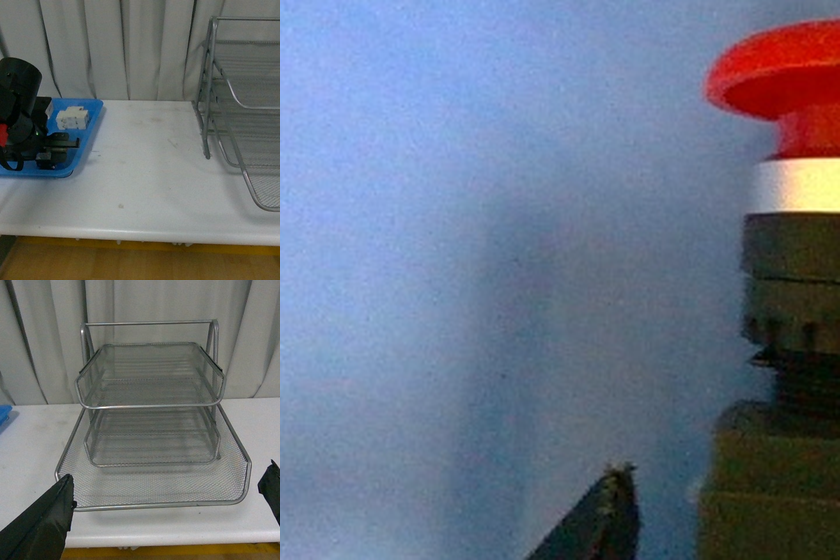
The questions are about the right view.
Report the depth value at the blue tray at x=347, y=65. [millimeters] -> 133 mm from the camera.
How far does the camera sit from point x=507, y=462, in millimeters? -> It's roughly 122 mm from the lens.
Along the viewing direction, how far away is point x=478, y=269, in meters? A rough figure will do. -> Around 0.13 m.
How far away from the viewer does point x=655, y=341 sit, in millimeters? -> It's about 118 mm away.
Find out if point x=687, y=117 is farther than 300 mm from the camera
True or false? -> false
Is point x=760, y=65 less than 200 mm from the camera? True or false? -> true
